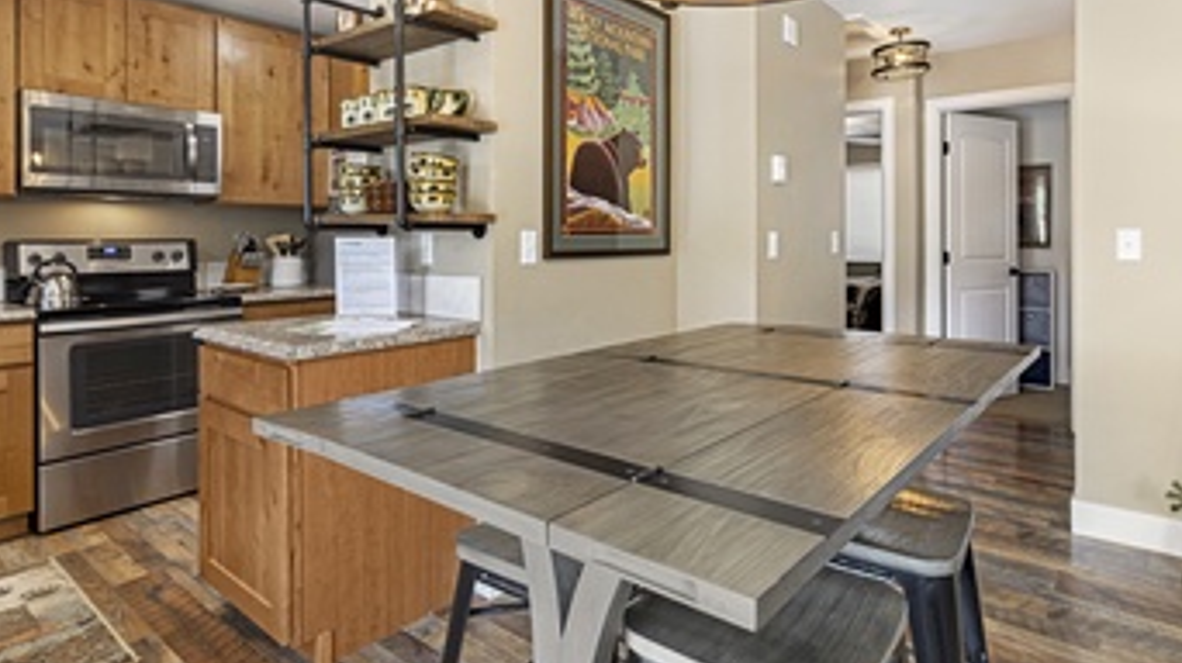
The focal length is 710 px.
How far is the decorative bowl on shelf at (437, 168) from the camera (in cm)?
226.6
